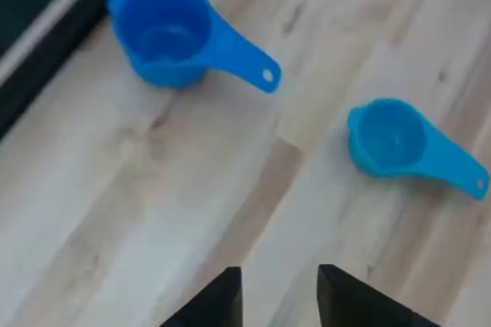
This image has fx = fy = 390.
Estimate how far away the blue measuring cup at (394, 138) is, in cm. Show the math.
Physical size: about 11.5 cm
Edges: (349, 128), (474, 158)
Size in the image = sqrt((474 - 349)^2 + (158 - 128)^2) = 129 px
Distance = focal length * physical size / size in the image = 390 * 11.5 / 129 = 34.8 cm
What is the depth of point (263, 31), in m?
0.369
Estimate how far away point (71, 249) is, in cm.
30.8
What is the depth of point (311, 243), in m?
0.331
